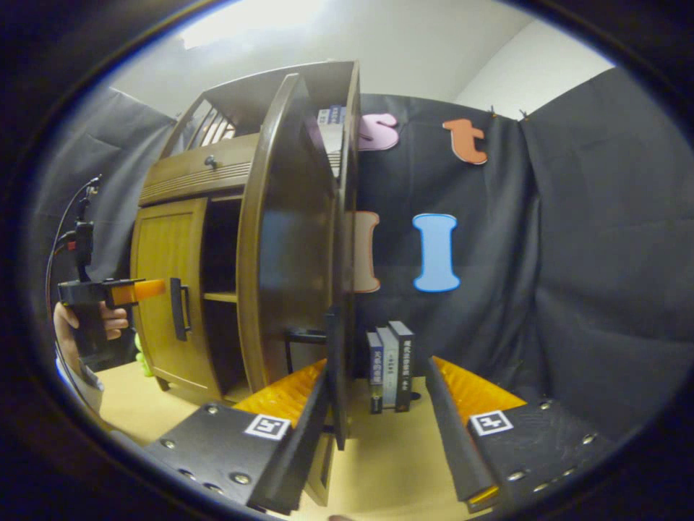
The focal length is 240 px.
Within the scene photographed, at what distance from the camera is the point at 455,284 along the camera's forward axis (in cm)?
76.7

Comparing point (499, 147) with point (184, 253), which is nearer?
point (184, 253)

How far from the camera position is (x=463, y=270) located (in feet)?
2.532

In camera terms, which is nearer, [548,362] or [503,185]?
[548,362]

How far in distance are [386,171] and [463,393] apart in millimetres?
859

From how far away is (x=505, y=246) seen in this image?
725 millimetres

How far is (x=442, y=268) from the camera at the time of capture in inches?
30.67

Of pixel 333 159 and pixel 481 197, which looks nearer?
pixel 333 159

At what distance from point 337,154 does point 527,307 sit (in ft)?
3.024

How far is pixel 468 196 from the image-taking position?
0.787m

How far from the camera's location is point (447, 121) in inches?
31.90

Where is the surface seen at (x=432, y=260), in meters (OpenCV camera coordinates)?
(0.304, 0.001, 0.785)

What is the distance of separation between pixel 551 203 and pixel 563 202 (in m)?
0.068

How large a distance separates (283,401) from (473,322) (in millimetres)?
837

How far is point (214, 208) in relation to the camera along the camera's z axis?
464mm

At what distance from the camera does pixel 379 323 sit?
787 mm

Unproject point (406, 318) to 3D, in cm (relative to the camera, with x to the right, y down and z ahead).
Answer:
(20.9, 23.3, 78.2)

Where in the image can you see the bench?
[390, 463]
